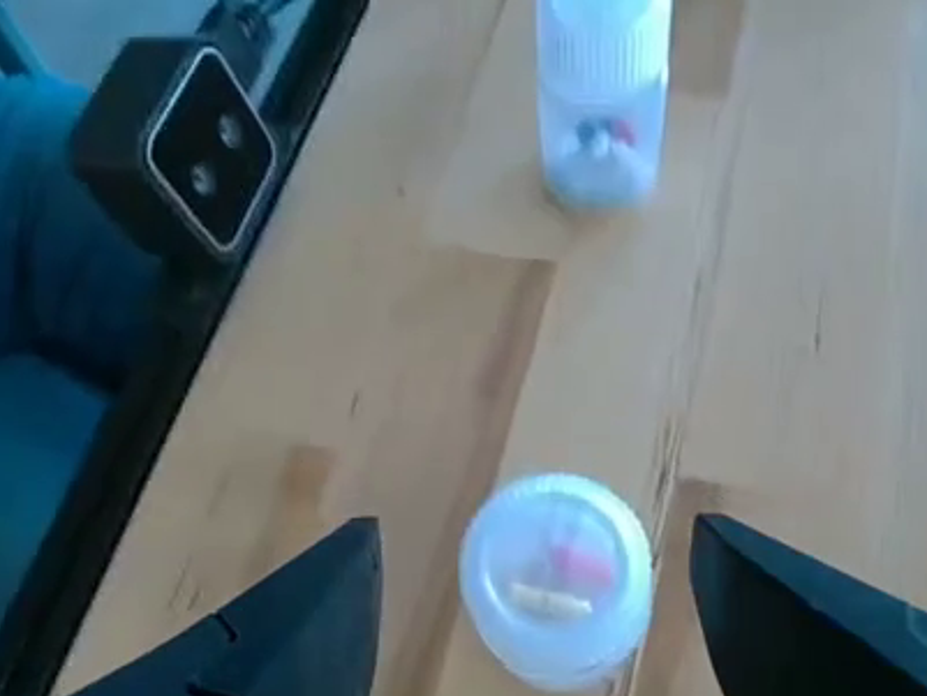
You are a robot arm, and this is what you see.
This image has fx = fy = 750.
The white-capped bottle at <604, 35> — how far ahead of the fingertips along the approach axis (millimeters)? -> 98 millimeters ahead.
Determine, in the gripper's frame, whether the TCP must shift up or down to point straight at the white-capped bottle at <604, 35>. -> Go up.
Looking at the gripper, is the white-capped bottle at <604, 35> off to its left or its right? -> Confirmed: right.
